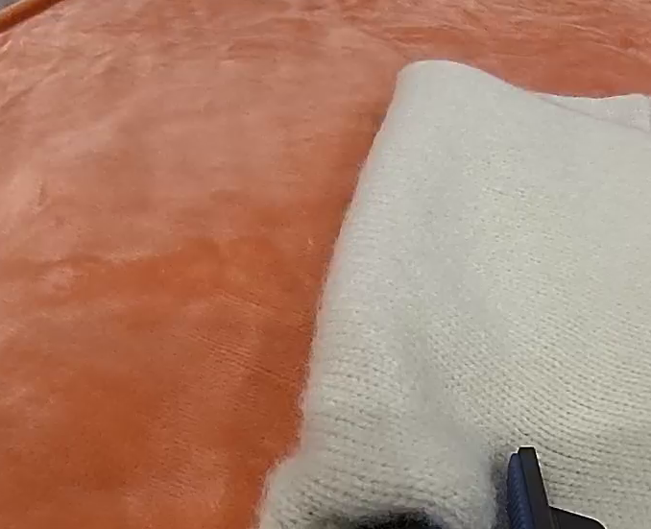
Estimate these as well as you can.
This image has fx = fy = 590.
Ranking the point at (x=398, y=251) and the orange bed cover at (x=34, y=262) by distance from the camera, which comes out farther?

the orange bed cover at (x=34, y=262)

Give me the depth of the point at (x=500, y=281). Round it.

13 cm

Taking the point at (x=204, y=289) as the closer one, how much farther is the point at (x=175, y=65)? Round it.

11 cm

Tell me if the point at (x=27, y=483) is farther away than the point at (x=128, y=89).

no

